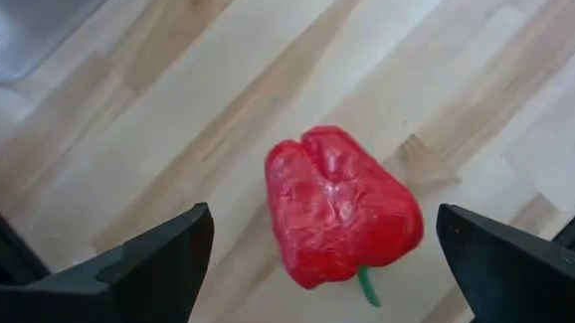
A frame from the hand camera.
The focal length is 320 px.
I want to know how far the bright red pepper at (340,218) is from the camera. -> about 12.7cm
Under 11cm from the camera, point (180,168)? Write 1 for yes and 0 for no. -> 0
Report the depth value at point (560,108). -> about 18.1cm
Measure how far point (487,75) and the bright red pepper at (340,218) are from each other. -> about 13.6cm
